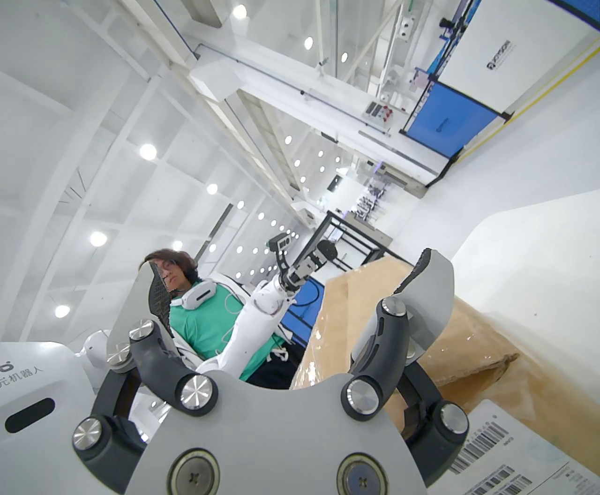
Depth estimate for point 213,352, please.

804 mm

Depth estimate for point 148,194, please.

4114 mm

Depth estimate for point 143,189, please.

3996 mm

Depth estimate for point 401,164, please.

4021 mm

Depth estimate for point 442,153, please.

3875 mm

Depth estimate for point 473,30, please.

2074 mm

